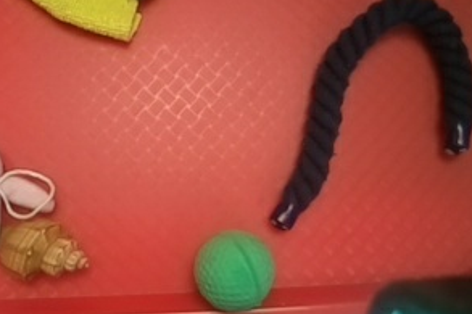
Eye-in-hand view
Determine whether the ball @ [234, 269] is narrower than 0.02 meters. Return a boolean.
false

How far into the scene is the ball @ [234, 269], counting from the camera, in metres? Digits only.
0.267

